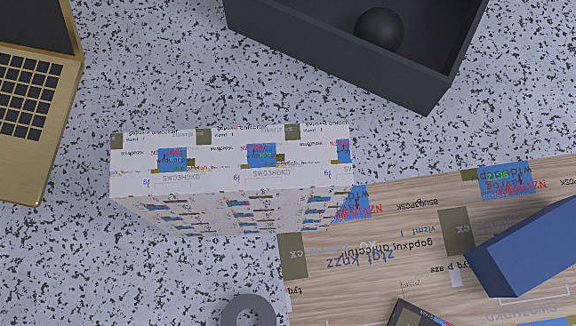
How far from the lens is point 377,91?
0.763 meters

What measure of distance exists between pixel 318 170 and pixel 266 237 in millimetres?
301

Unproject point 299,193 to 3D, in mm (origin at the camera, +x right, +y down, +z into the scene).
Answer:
(9, 25, 466)

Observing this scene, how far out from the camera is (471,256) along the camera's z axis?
69.9 centimetres

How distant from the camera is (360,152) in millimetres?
758

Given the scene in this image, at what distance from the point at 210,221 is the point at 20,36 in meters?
0.395

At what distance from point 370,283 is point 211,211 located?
0.272 meters

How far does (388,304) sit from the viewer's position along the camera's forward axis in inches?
28.03

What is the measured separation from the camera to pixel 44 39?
750mm

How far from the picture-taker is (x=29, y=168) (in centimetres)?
73.7

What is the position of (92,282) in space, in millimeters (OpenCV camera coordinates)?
(-247, 151, 715)

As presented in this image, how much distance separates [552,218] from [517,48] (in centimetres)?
26.3

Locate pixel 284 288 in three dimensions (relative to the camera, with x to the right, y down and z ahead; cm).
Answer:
(-0.4, 15.6, 71.5)

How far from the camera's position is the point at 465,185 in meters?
0.748

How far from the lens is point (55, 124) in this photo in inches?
29.58

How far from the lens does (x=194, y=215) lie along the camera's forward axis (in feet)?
1.811
